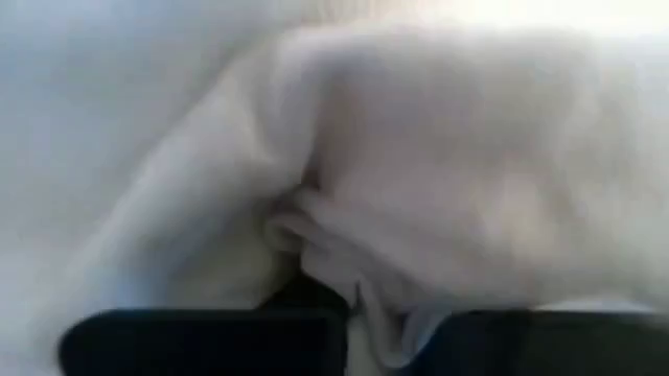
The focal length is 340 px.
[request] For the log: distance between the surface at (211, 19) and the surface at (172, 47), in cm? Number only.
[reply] 1.6
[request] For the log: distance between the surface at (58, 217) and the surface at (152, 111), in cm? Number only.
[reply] 4.5
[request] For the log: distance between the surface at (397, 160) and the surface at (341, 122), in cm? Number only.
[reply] 2.1
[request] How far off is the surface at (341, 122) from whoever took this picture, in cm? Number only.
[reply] 10.8
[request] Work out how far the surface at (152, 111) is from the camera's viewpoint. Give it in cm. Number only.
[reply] 11.2
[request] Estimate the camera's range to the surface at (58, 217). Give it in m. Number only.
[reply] 0.108
